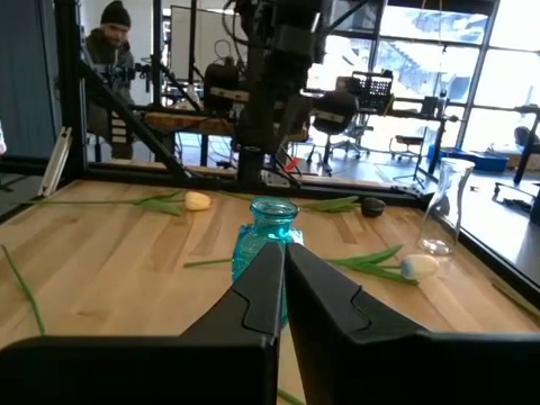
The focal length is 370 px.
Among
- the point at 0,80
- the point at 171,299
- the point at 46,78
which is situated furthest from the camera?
the point at 46,78

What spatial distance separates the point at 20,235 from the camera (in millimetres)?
496

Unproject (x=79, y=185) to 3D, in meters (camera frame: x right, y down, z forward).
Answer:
(-0.382, -0.035, 0.712)

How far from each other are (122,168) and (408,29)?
455.8 centimetres

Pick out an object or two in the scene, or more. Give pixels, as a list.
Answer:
- clear glass carafe (442, 208)

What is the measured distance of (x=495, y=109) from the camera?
4.392 m

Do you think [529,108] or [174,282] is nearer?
[174,282]

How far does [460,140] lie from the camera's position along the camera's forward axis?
14.917 ft

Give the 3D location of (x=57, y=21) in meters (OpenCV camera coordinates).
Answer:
(-0.385, -0.327, 0.636)

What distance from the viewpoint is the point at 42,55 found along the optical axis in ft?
8.583

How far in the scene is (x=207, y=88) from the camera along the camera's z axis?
1.447ft

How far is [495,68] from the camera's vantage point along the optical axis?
171.38 inches

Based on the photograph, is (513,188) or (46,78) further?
(513,188)

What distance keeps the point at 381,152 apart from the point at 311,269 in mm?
4785

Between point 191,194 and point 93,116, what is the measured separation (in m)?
0.319

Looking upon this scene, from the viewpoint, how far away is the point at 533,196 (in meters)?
3.473

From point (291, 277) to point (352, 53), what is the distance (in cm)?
486.7

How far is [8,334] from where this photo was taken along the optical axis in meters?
0.320
